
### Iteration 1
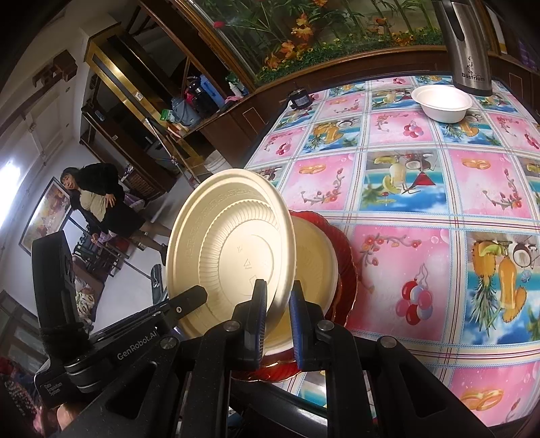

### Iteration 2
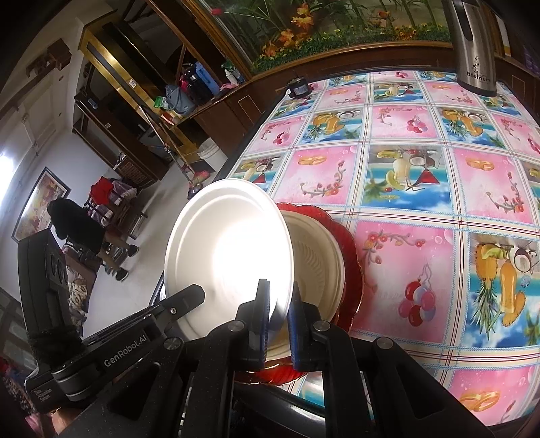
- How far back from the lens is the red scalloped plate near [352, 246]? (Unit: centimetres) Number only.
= 17.9
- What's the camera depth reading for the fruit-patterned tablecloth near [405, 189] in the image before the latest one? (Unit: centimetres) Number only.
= 23.9
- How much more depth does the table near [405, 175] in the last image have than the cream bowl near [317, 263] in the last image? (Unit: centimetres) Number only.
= 6.5
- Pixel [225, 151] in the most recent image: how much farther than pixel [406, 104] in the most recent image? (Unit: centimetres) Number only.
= 150.9
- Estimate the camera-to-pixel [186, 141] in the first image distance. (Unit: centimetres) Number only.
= 191.5
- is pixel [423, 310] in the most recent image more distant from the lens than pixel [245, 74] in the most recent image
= nope
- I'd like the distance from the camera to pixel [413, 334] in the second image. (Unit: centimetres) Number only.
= 14.7
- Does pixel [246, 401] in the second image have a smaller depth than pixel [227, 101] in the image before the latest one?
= yep
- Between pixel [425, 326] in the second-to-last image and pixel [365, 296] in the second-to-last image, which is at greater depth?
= pixel [365, 296] in the second-to-last image
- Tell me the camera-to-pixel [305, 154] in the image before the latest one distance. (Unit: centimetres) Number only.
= 40.1
